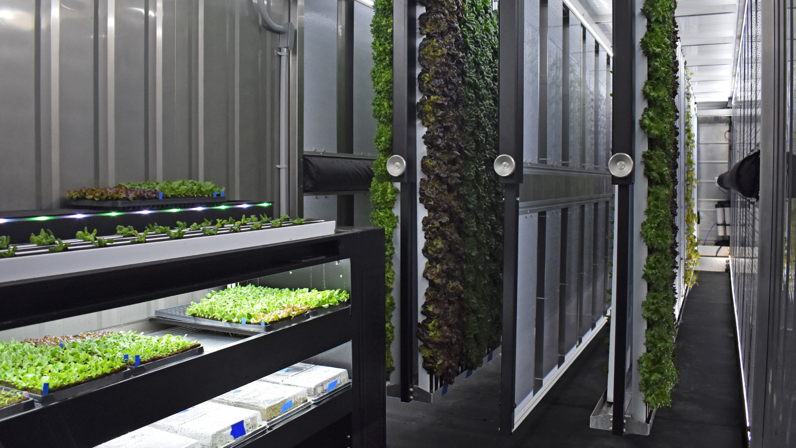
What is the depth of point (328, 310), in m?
3.012
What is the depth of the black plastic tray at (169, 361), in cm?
216.6
